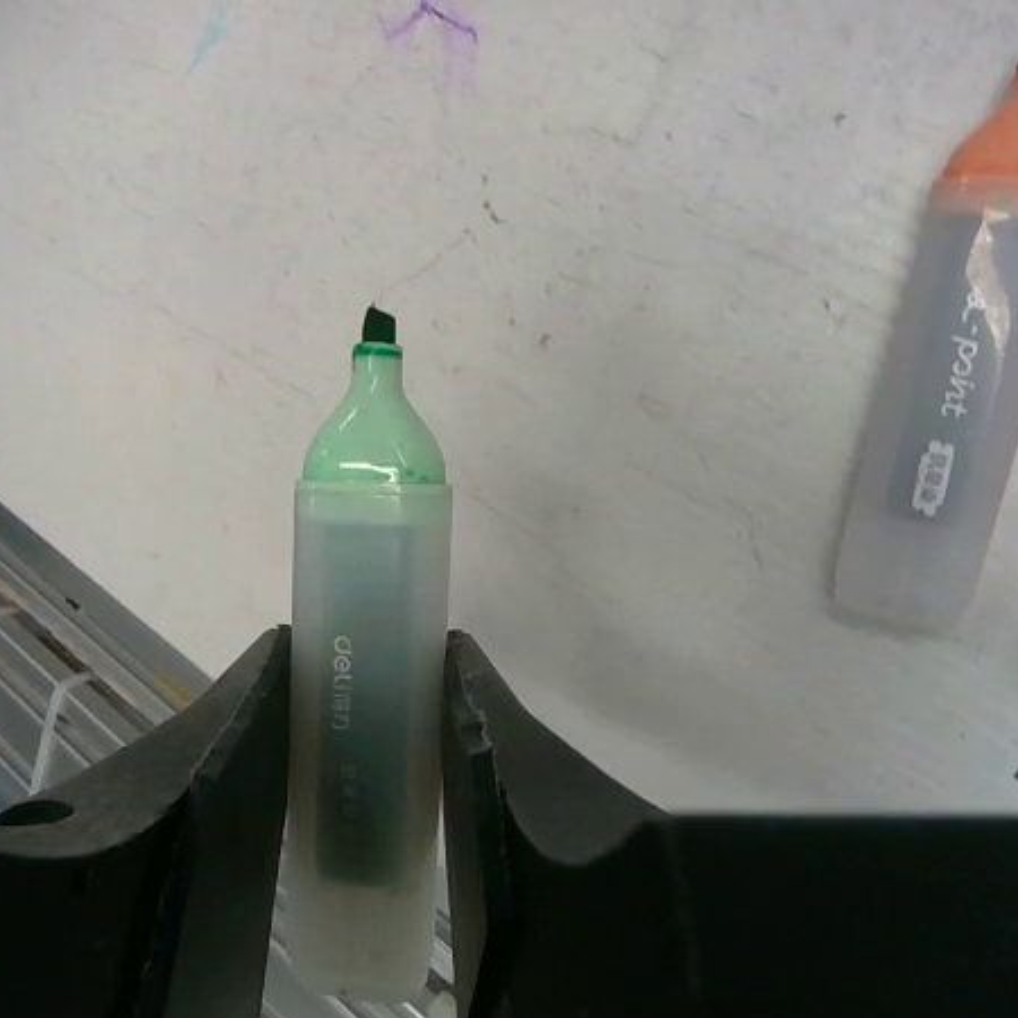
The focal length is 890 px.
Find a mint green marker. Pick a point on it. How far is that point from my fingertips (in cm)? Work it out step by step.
Where the fingertips would meet: pixel (370, 655), depth ≈ 14.9 cm
Mint green marker: pixel (374, 496), depth ≈ 12.5 cm
Forward = object depth − fingertip depth = 12.5 − 14.9 = -2.4 cm
Right of the fingertips ≈ 0.2 cm
Down from the fingertips ≈ -2.5 cm
Straight-line distance = √(forward² + right² + down²) = √((-2.4)² + 0.2² + (-2.5)²) = 3.5 cm
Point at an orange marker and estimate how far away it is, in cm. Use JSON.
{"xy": [1012, 193], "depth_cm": 14.5}
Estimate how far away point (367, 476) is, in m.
0.125
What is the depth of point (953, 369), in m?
0.153
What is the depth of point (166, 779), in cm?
8.6
